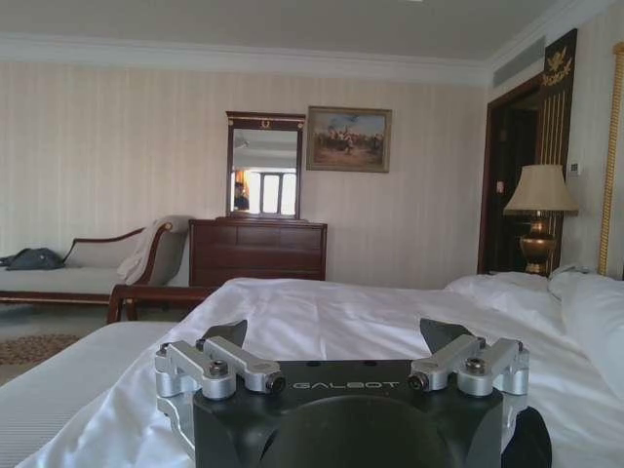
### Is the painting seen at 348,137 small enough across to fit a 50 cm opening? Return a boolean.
False

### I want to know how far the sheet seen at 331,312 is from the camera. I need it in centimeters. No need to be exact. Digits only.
123

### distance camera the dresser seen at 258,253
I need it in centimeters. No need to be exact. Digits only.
324

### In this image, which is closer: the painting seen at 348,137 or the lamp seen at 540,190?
lamp

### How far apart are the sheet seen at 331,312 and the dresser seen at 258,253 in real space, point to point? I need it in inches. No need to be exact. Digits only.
82

